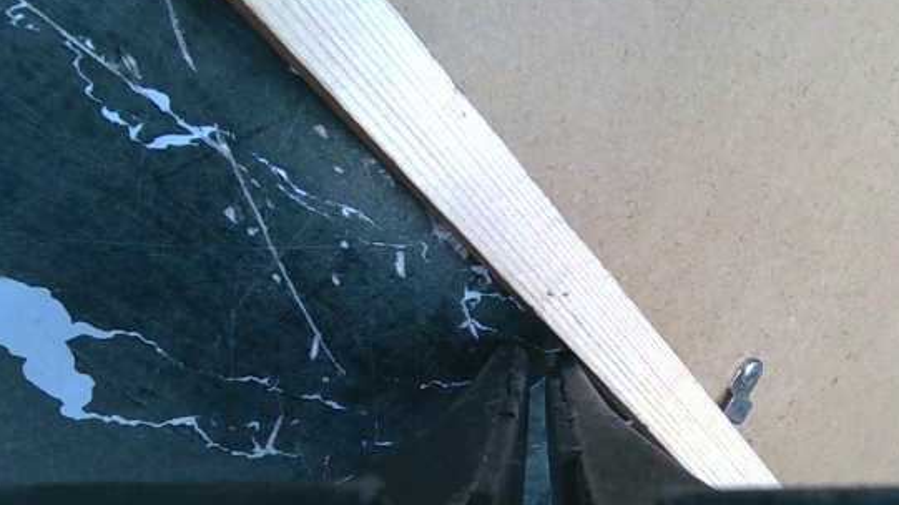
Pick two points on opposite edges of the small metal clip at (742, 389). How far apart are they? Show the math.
Physical size ≈ 1.6 cm
Opposite edges: (730, 419), (755, 360)
Apparent size = √((755 - 730)² + (419 - 360)²) = 64 px
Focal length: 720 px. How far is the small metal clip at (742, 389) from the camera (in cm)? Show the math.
Depth = focal length × physical size / apparent size = 720 × 1.6 / 64 = 18.0 cm
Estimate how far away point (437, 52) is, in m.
0.11
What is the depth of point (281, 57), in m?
0.11
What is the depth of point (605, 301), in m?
0.14
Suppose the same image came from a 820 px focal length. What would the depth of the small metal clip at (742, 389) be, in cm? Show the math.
Depth = focal length × physical size / apparent size = 820 × 1.6 / 64 = 20.5 cm
